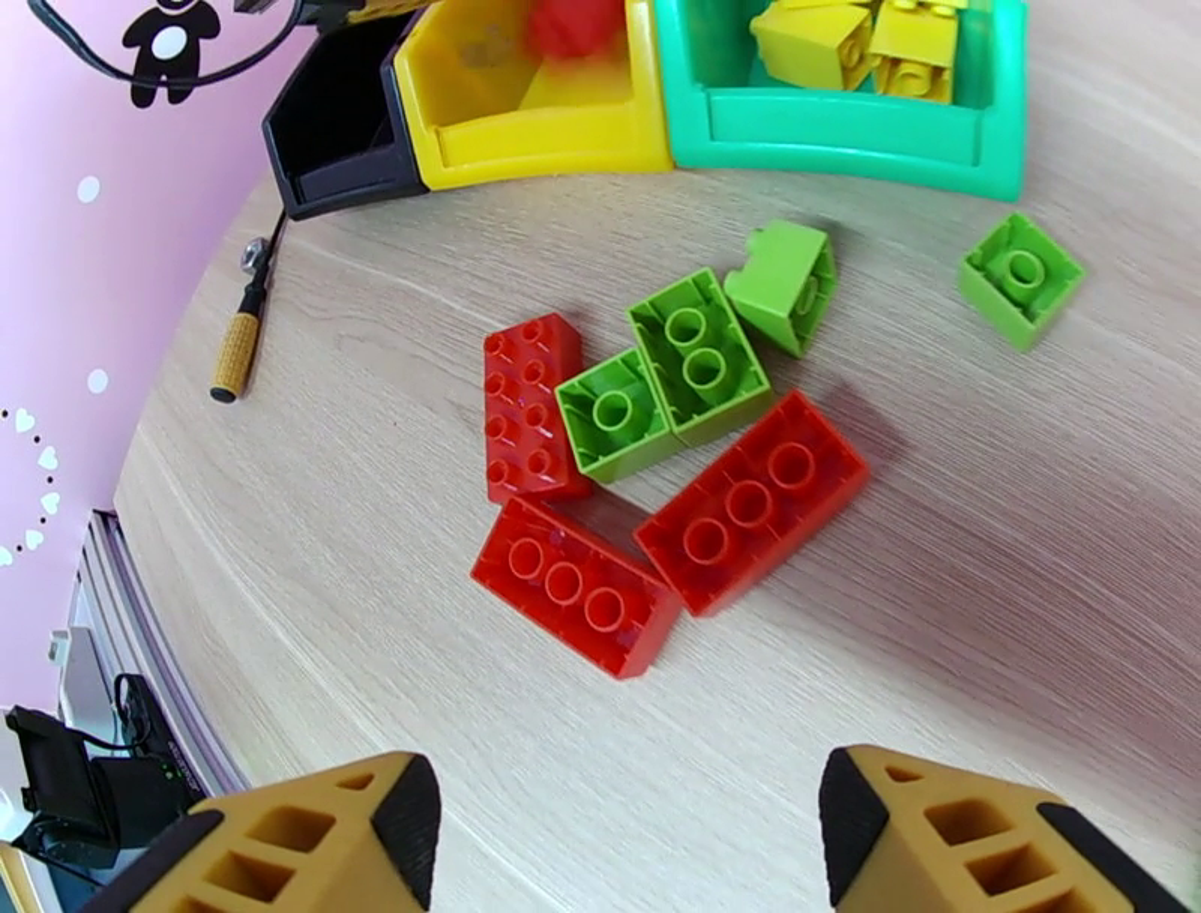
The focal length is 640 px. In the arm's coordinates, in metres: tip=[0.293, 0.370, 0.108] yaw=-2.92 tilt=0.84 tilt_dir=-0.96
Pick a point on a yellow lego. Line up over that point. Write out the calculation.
Yellow lego: pixel (915, 39)
Where the gripper would land: (757, 719)
Offset right in the picture ≈ 0.093 m
Offset up in the picture ≈ 0.221 m
Picture right, in the arm's axes = (cos(yaw), sin(yaw)) = (cos(-2.92), sin(-2.92)) = (-0.976, -0.220)
Picture up, in the arm's axes = (-sin(yaw), cos(yaw)) = (0.220, -0.976)
Move = offset right * picture right + offset up * picture up = 0.093 * (-0.976, -0.220) + 0.221 * (0.220, -0.976) = (-0.042, -0.236) m
Target = tip + move = (0.293, 0.370) + (-0.042, -0.236) = (0.251, 0.134) m
Length of the move = sqrt((-0.042)^2 + (-0.236)^2) = 0.240 m
Already lined up (within 0.02 m)? 0.240 >= 0.02, so no
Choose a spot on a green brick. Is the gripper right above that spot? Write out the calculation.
Green brick: pixel (1020, 277)
Where the gripper would land: (757, 719)
Offset right in the picture ≈ 0.100 m
Offset up in the picture ≈ 0.124 m
Picture right, in the arm's axes = (cos(yaw), sin(yaw)) = (cos(-2.92), sin(-2.92)) = (-0.976, -0.220)
Picture up, in the arm's axes = (-sin(yaw), cos(yaw)) = (0.220, -0.976)
Move = offset right * picture right + offset up * picture up = 0.100 * (-0.976, -0.220) + 0.124 * (0.220, -0.976) = (-0.070, -0.143) m
Target = tip + move = (0.293, 0.370) + (-0.070, -0.143) = (0.223, 0.227) m
Length of the move = sqrt((-0.070)^2 + (-0.143)^2) = 0.159 m
Lined up (within 0.02 m)? 0.159 >= 0.02, so no
